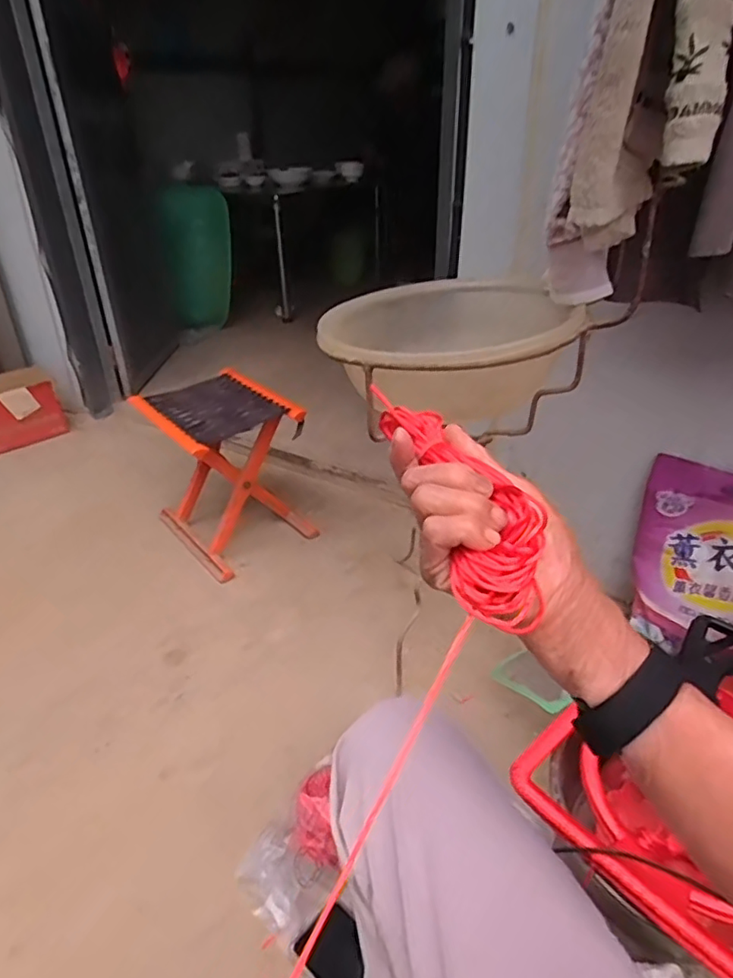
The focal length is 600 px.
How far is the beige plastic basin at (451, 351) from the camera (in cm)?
81.1
